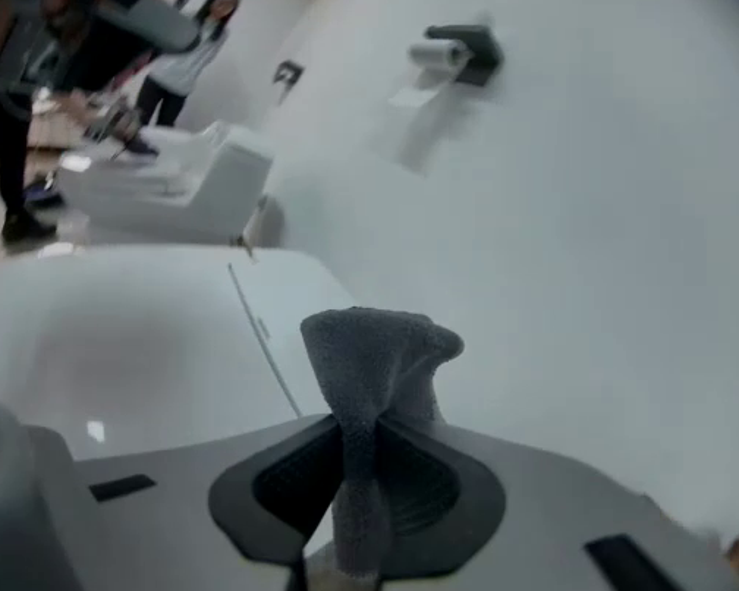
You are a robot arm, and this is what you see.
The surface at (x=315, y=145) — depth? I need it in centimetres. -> 74.1 centimetres
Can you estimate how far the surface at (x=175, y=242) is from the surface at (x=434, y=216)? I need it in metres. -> 0.858 metres
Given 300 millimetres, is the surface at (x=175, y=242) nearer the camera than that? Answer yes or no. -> no
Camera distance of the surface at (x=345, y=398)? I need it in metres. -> 0.094 metres
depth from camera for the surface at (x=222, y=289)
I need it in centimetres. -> 25.1 centimetres
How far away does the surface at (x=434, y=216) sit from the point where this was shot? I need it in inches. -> 17.1 inches
